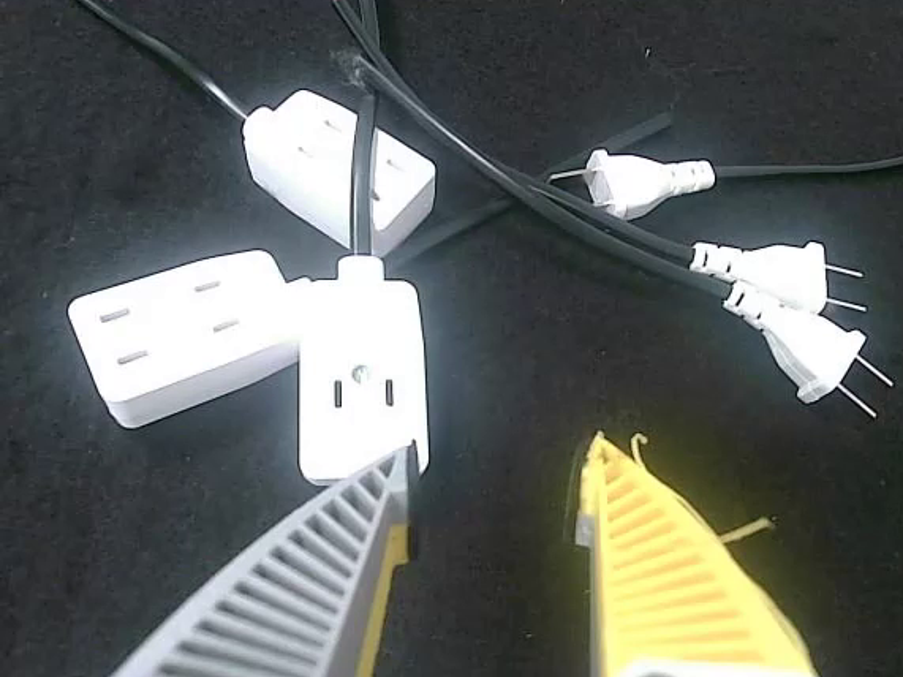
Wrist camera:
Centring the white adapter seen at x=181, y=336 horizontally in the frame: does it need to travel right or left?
right
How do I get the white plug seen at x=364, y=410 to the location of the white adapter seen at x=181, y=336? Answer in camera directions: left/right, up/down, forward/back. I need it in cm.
4.4 to the left, 1.7 up, 0.5 forward
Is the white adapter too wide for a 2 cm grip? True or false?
True
